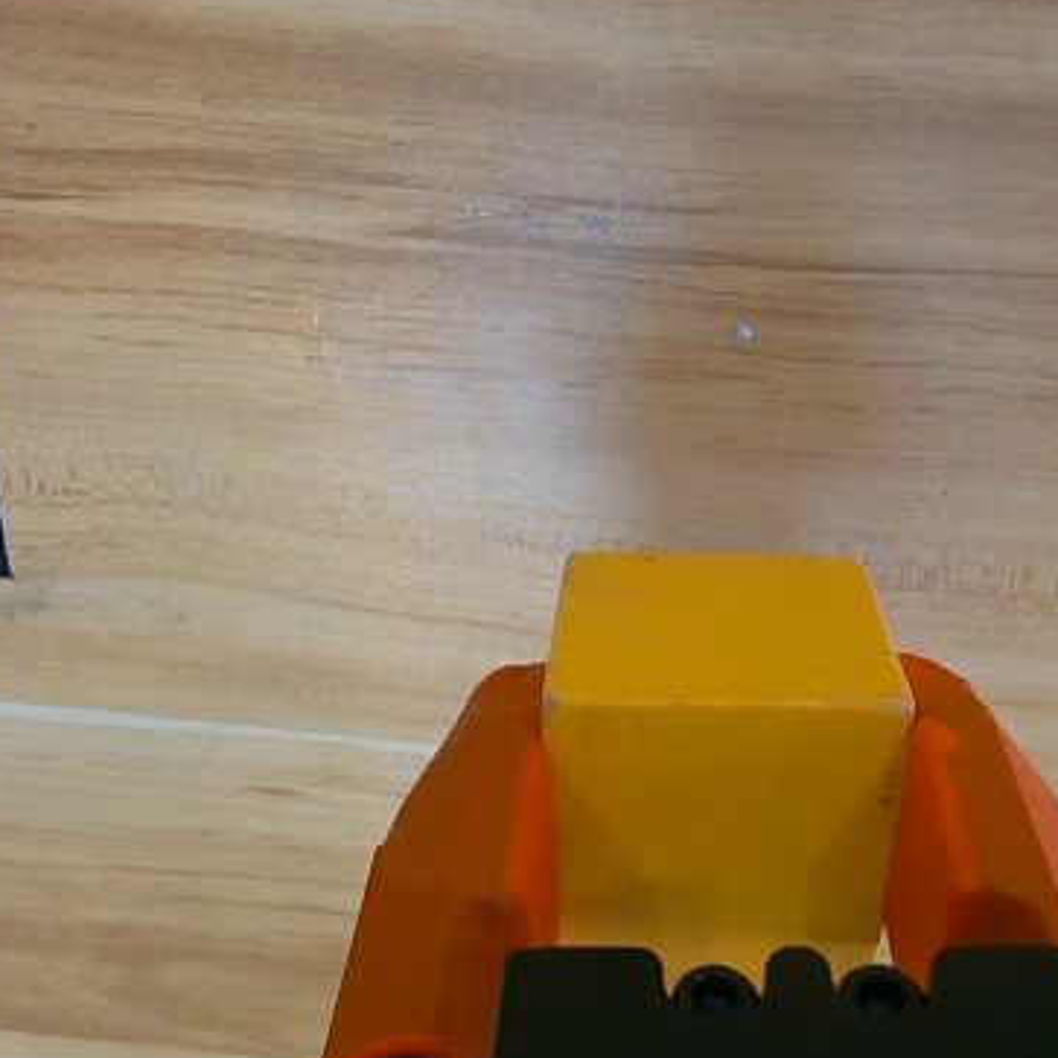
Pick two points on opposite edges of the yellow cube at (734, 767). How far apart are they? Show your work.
Actual span ≈ 3.8 cm
Opposite edges: (552, 767), (902, 767)
Span in pixels = 902 − 552 = 350 px
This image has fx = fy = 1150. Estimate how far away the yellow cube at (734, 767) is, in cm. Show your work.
Distance = focal length × actual span ÷ span in pixels = 1150 × 3.8 ÷ 350 = 12.5 cm
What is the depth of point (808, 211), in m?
0.177
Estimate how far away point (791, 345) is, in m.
0.186
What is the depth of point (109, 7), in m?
0.168
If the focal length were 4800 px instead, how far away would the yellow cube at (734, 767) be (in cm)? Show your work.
Distance = focal length × actual span ÷ span in pixels = 4800 × 3.8 ÷ 350 = 52.1 cm
